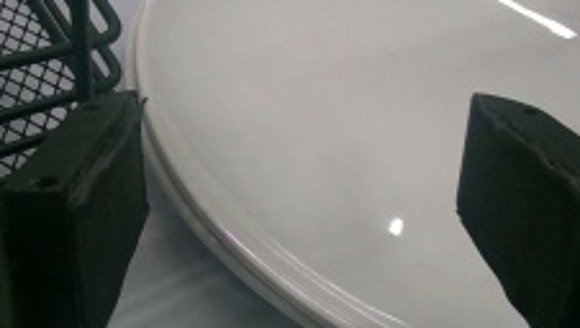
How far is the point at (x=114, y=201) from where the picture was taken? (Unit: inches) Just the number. 3.1
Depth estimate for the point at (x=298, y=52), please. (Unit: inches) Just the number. 7.8
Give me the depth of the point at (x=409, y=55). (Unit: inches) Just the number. 8.4
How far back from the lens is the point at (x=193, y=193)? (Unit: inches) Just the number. 4.8
